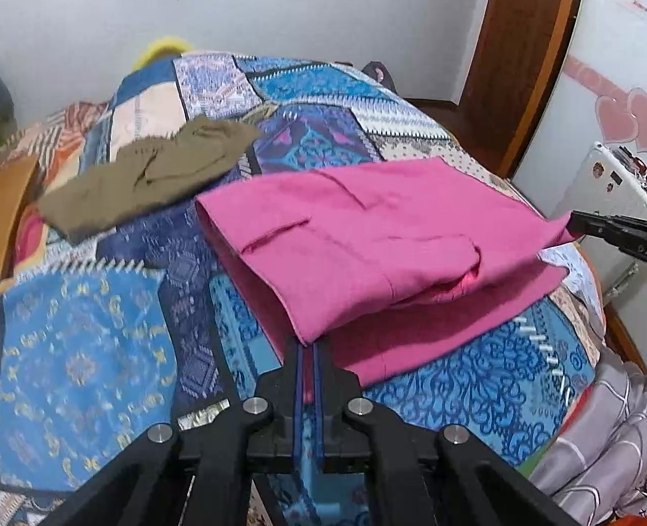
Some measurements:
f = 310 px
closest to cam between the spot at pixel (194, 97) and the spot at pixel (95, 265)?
The spot at pixel (95, 265).
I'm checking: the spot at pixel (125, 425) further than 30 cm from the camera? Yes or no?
No.
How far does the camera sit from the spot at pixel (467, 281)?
17.5 cm.
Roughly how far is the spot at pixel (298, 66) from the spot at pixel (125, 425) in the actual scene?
82.4 cm.
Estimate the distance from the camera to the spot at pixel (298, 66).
68.8 cm.
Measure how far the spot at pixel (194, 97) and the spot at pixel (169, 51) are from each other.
98.0 cm.
